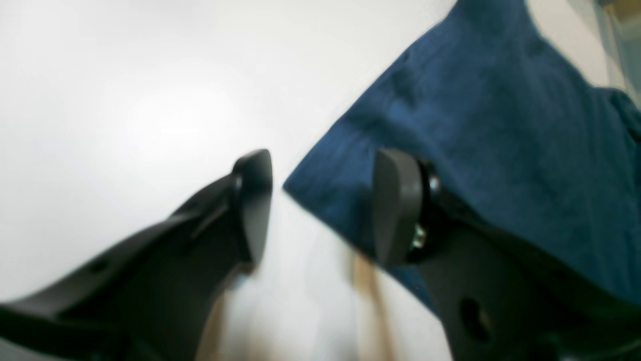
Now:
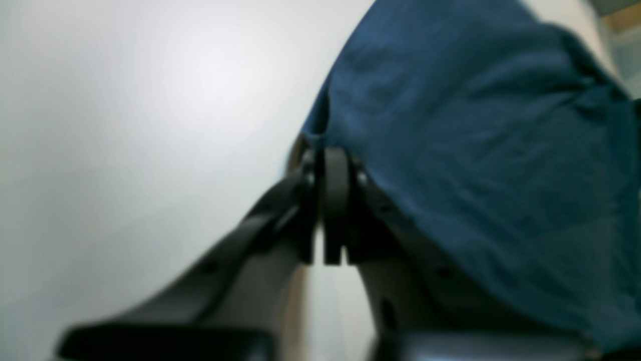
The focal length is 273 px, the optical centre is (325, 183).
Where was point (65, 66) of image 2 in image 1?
out of view
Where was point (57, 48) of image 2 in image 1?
out of view
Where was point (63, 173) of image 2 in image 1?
out of view
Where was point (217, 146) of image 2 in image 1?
out of view
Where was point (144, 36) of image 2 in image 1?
out of view
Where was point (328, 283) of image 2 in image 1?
out of view
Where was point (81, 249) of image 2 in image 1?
out of view
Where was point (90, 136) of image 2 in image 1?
out of view
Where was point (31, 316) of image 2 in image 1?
out of view
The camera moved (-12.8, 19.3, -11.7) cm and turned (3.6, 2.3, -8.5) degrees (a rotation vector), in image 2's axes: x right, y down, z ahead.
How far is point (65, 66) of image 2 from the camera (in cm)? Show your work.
Same point in image 1: out of view, so can't triangulate
Depth by eye: about 11.5 cm
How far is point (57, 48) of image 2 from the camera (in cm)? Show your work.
Same point in image 1: out of view, so can't triangulate
Depth by eye: about 11.4 cm
